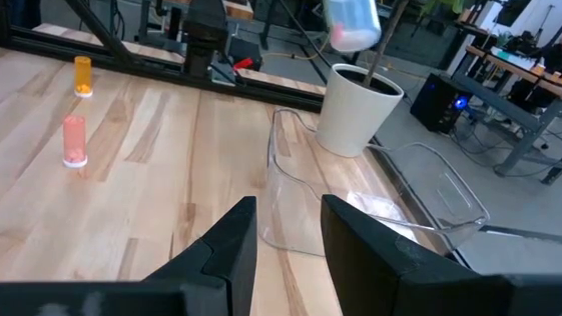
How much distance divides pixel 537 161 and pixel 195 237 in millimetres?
3622

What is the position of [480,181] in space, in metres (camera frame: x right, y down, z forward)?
(1.660, 0.196, 2.797)

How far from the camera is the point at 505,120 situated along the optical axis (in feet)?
12.194

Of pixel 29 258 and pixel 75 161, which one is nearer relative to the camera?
pixel 29 258

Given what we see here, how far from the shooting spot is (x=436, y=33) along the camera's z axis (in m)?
4.832

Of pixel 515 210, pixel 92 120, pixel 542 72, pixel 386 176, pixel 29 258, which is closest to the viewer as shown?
pixel 29 258

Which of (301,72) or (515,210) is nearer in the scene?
(515,210)

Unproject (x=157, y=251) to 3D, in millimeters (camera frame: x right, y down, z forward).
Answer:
(-126, 96, 327)

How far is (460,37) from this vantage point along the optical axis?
4.743 m

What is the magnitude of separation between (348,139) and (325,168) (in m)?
0.076

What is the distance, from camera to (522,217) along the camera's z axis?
2473 mm

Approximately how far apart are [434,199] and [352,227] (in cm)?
45.4

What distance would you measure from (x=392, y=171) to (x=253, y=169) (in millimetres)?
263

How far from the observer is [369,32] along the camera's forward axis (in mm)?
215

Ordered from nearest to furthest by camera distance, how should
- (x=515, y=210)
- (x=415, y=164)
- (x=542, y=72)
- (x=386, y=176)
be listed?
(x=415, y=164) < (x=386, y=176) < (x=515, y=210) < (x=542, y=72)

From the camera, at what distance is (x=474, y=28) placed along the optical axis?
3811 millimetres

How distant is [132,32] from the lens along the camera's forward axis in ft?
7.617

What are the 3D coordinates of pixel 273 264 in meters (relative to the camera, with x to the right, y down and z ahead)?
(-0.008, 0.117, 0.360)

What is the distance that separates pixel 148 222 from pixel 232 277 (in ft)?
1.075

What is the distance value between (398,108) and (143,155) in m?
3.741

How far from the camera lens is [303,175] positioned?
1.719ft

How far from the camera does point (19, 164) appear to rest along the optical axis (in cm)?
36.2

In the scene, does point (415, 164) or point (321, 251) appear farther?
point (415, 164)
